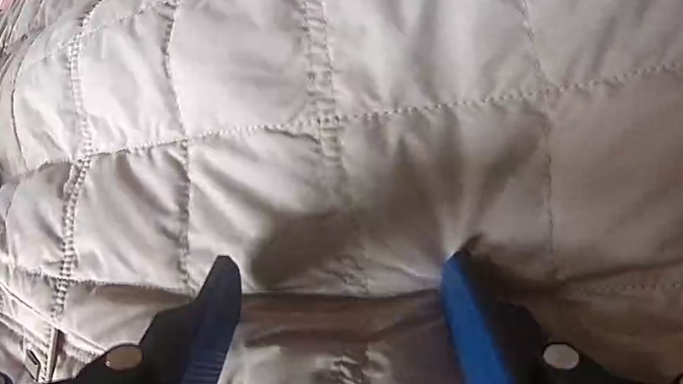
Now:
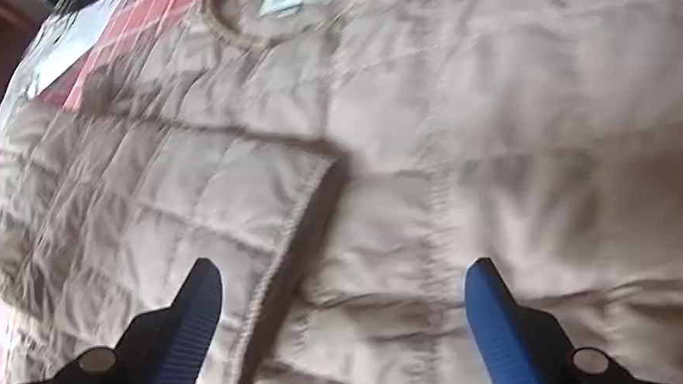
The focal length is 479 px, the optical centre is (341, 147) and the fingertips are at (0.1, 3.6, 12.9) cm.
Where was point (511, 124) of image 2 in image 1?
[431, 64]
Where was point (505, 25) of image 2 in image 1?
out of view
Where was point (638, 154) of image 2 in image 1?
[610, 108]
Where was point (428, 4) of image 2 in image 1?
out of view
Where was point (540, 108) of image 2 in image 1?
[473, 42]
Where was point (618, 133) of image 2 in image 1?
[584, 80]
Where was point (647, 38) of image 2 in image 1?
out of view
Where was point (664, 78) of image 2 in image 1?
[646, 3]
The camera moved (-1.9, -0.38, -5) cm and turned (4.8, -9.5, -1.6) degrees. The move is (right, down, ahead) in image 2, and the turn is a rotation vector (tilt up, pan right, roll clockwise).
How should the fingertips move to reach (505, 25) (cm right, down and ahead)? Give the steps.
In image 1: out of view, so can't triangulate
Estimated depth ~ 18.9 cm
Right of the camera ~ 6.9 cm
Down from the camera ~ -5.1 cm
From the fingertips = (right, down, depth) - fingertips = (6.9, -5.1, 18.9) - (0.1, 3.6, 12.9) = (6.8, -8.7, 6.0) cm
Between the fingers? no
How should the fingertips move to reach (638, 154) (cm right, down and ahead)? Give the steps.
In image 1: (610, 108)
Lens distortion: too large to triangulate
Estimated depth ~ 13.6 cm
Right of the camera ~ 9.8 cm
Down from the camera ~ 0.3 cm
From the fingertips = (right, down, depth) - fingertips = (9.8, 0.3, 13.6) - (0.1, 3.6, 12.9) = (9.7, -3.3, 0.7) cm
Between the fingers? no
